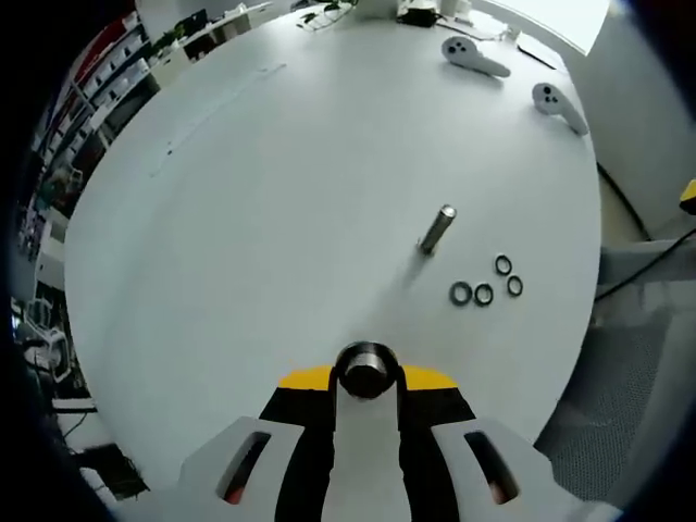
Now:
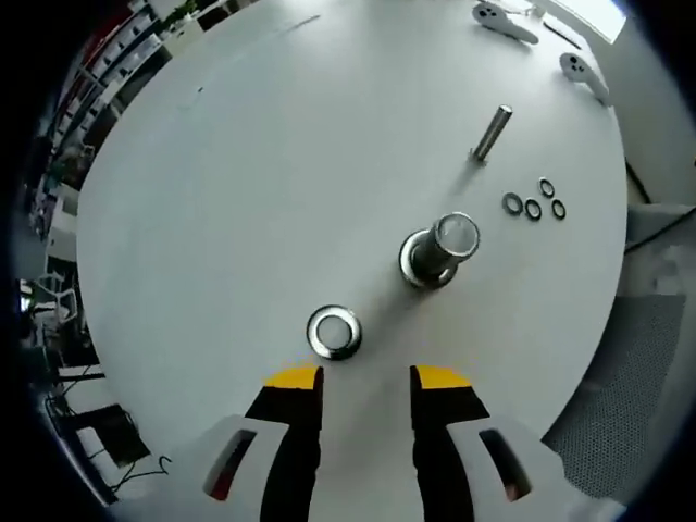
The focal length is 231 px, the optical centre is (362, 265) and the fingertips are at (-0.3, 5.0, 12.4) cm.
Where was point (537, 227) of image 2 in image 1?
[488, 312]
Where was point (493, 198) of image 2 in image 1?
[439, 291]
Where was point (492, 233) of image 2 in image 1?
[436, 330]
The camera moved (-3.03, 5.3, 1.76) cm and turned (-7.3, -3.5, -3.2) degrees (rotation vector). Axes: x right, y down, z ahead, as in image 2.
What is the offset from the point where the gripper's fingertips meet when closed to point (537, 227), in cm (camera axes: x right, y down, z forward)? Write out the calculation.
Same point in image 1: (488, 312)
Lens distortion: too large to triangulate
Depth by eye ~ 14.3 cm
Right of the camera ~ 13.9 cm
Down from the camera ~ -3.0 cm
From the fingertips = (right, down, depth) - fingertips = (13.9, -3.0, 14.3) - (-0.3, 5.0, 12.4) = (14.2, -8.0, 1.9) cm
Between the fingers? no
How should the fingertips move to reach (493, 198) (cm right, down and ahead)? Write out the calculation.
Same point in image 1: (439, 291)
Lens distortion: too large to triangulate
Depth by eye ~ 15.0 cm
Right of the camera ~ 9.9 cm
Down from the camera ~ -5.1 cm
From the fingertips = (right, down, depth) - fingertips = (9.9, -5.1, 15.0) - (-0.3, 5.0, 12.4) = (10.2, -10.1, 2.6) cm
Between the fingers? no
